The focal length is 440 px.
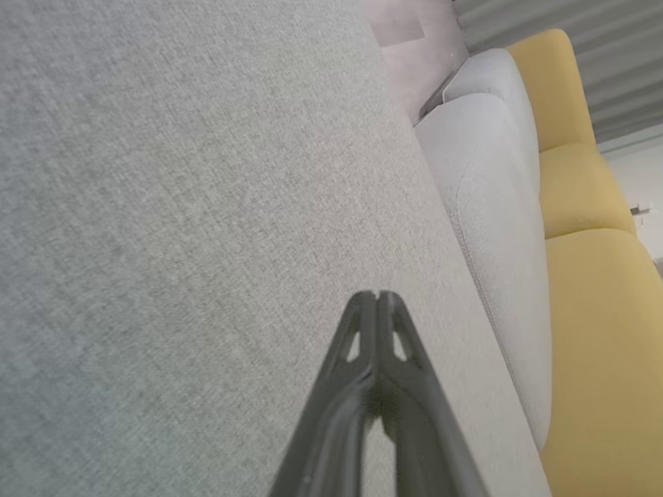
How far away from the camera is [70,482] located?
0.104 metres

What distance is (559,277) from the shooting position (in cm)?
135.1

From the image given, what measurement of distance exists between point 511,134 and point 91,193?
130.7cm

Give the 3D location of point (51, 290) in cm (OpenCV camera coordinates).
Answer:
(-6.8, 1.0, 11.1)

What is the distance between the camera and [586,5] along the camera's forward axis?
9.613 feet

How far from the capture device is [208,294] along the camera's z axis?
146mm

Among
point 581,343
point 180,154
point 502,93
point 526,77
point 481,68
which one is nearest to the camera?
point 180,154

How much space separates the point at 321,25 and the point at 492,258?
0.487m

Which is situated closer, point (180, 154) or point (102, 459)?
point (102, 459)

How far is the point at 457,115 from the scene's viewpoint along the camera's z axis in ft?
3.819

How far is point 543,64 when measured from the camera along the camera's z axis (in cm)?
249.3

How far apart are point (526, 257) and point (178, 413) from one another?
81.3 centimetres

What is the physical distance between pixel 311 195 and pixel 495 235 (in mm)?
552

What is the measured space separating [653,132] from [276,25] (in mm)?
3734

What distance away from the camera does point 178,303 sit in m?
0.137

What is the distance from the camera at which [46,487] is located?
3.97 inches

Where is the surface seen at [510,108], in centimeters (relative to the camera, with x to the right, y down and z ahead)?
(62.8, -49.3, 149.3)

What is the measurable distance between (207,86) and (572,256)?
60.55 inches

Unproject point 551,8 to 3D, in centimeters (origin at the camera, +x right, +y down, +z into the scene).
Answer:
(157.4, -172.5, 301.7)

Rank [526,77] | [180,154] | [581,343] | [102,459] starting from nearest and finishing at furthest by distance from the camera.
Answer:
1. [102,459]
2. [180,154]
3. [581,343]
4. [526,77]

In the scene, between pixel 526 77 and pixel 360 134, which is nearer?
pixel 360 134

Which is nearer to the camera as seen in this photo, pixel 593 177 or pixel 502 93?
pixel 502 93

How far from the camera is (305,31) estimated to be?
24.4cm
